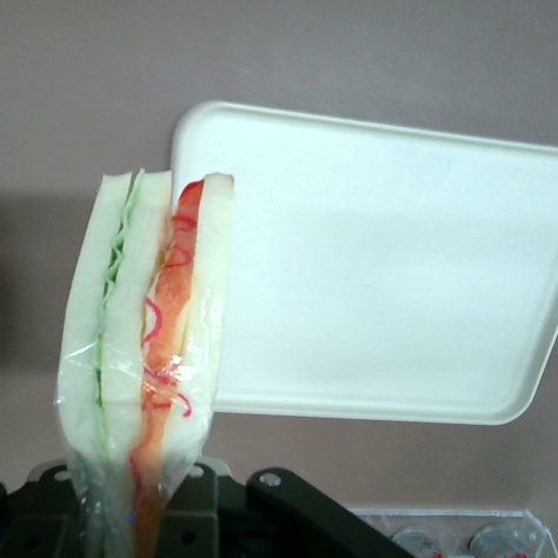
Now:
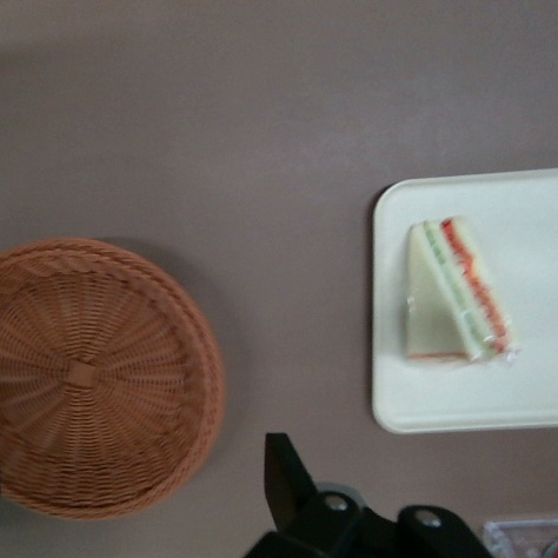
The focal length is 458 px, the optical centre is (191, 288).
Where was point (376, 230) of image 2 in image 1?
[179, 159]
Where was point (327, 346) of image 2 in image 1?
hidden
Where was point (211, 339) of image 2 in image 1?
out of view
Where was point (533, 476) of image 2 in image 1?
[315, 465]
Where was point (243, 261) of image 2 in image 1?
[6, 170]
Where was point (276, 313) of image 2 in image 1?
[45, 245]
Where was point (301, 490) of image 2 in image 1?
on the gripper
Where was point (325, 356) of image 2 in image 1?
hidden
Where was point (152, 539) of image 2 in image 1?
out of view
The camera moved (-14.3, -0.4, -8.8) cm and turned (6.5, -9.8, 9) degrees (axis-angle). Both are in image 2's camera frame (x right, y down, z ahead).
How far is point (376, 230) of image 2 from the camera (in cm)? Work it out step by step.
Same point in image 1: (179, 159)
Lens distortion: small
Corrected for the turn = (179, 159) rotated by (-6.5, 9.8, -9) degrees = (241, 210)
Parallax in x = 241 - 376 = -135 px
Pixels from centre = 241 - 191 = 50 px
Depth = (focal length × move right - pixels from centre × move ahead) / parallax = (458 × (-14.3) - 50 × (-8.8)) / (-135) = (-6549.4 - (-440)) / (-135) = -6109.4 / (-135) = 45.3 cm
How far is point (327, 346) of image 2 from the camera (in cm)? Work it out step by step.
Same point in image 1: hidden, so can't triangulate
Depth by eye ≈ 48.3 cm
